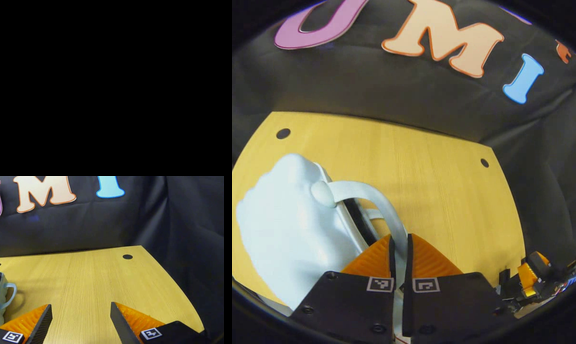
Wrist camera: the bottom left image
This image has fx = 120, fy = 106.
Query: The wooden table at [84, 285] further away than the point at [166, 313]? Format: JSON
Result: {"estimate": true}
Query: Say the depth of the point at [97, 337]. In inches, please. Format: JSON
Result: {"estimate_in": 10.2}
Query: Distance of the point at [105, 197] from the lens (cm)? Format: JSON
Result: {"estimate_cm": 59.9}
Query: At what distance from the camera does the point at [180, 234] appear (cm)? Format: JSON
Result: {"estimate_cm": 70.5}
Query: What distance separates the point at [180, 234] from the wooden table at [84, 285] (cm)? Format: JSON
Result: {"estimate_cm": 70.5}
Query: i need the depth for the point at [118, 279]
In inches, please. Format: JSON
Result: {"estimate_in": 19.4}
